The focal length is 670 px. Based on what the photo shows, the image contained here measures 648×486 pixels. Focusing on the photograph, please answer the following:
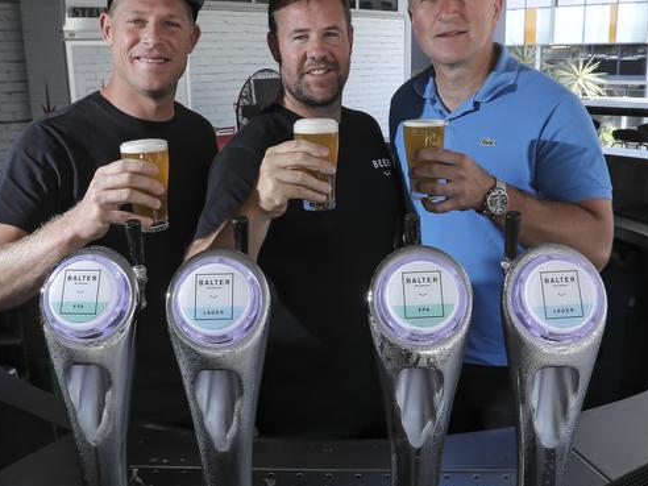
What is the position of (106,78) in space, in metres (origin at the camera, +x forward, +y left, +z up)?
(4.66, 1.53, 1.16)

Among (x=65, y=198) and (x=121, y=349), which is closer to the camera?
(x=121, y=349)

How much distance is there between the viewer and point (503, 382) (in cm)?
156

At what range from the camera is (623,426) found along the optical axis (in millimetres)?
1059

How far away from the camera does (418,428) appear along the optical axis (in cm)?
68

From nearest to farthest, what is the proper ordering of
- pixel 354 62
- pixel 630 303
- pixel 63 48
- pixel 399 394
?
1. pixel 399 394
2. pixel 630 303
3. pixel 63 48
4. pixel 354 62

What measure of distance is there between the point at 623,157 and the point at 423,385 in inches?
98.6

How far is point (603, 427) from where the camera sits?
105 cm

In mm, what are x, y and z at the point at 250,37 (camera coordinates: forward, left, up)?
(6359, 700, 1966)

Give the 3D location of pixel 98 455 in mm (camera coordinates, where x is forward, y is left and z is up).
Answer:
(737, 245, -230)

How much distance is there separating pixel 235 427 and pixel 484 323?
1005 mm

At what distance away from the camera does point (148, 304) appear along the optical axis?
1450 millimetres

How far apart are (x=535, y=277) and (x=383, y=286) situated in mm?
145

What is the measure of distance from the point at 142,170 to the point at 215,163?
397 millimetres

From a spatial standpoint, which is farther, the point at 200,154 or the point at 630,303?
the point at 630,303

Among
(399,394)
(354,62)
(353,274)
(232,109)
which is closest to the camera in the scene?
(399,394)

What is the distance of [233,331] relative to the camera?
2.11ft

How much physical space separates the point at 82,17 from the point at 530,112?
3.75m

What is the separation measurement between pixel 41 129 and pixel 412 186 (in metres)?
0.78

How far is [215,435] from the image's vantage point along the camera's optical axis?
0.69 metres

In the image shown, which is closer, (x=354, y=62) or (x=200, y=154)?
(x=200, y=154)

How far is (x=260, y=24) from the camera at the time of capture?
21.1 ft

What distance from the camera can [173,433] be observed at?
43.1 inches
